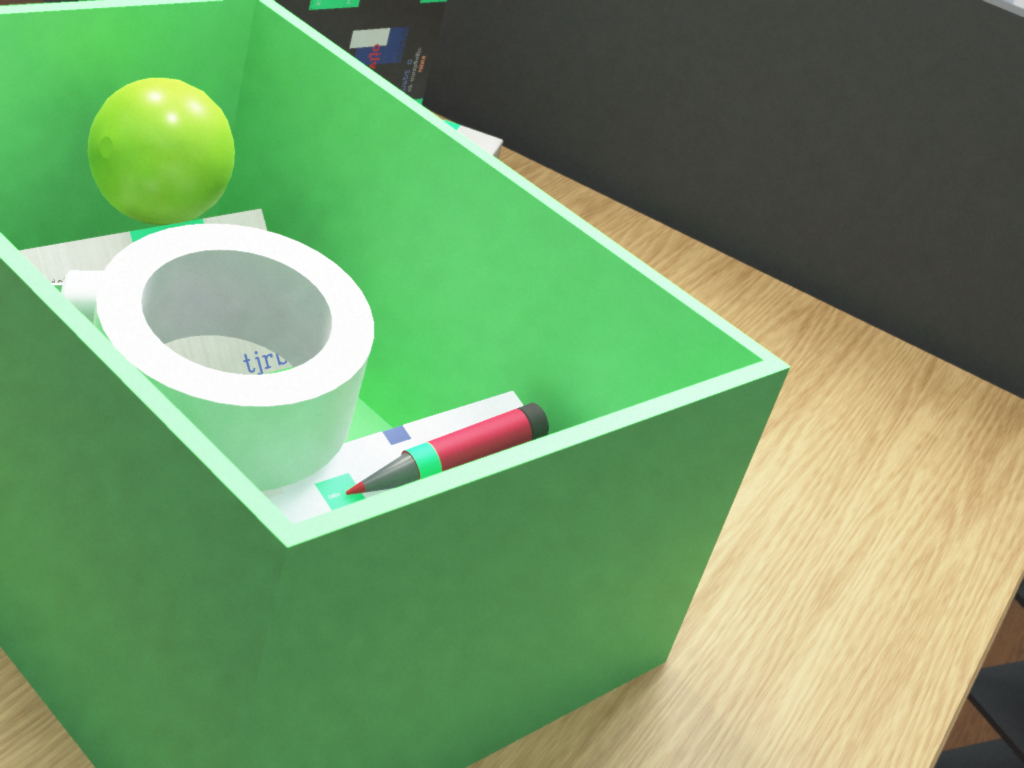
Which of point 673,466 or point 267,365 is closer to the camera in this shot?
point 673,466

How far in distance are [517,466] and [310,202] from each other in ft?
1.130

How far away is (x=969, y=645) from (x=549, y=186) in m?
0.483

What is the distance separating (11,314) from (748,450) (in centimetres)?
30.4

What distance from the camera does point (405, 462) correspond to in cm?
65.0

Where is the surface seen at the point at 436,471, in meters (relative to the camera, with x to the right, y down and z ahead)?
(-0.032, 0.037, 0.654)

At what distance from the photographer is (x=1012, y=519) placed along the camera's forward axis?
92.2 centimetres

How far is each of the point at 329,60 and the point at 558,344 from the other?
7.93 inches

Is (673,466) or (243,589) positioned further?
(673,466)

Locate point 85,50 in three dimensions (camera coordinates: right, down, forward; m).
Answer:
(-0.213, -0.166, 0.778)

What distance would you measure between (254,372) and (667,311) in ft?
0.751

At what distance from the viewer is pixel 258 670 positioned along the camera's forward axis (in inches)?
19.62

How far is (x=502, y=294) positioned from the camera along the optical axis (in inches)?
29.46

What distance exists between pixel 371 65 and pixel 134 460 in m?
0.525

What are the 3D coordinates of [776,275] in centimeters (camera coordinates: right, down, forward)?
(19.1, -7.8, 112.8)

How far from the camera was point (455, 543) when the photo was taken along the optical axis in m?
0.539

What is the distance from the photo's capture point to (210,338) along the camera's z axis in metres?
0.775

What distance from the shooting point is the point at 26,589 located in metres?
0.608

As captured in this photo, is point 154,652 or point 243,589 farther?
point 154,652

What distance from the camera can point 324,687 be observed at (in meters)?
0.532

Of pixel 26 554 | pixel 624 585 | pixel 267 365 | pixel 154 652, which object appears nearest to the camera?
pixel 154 652

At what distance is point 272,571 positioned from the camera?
1.574 ft

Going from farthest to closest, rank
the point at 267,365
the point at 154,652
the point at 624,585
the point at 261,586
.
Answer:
1. the point at 267,365
2. the point at 624,585
3. the point at 154,652
4. the point at 261,586
